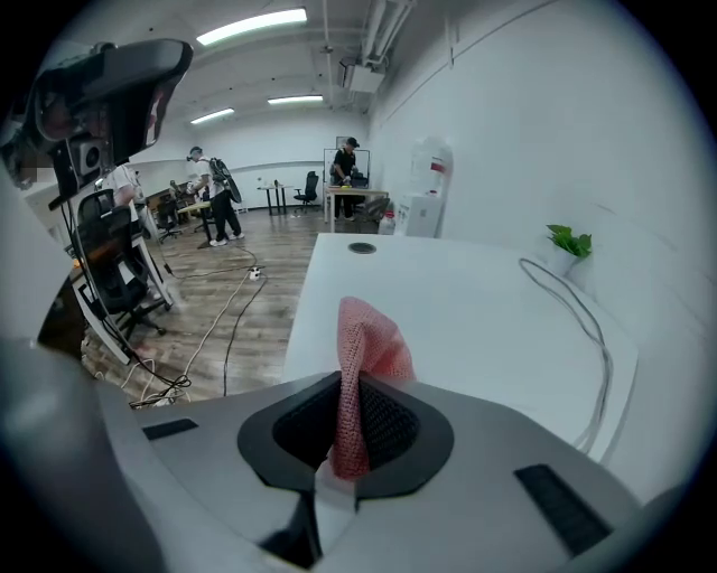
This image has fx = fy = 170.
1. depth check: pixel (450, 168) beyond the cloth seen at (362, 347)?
Yep
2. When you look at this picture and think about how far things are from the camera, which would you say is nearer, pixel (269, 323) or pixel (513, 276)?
pixel (513, 276)
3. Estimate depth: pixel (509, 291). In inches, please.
11.4
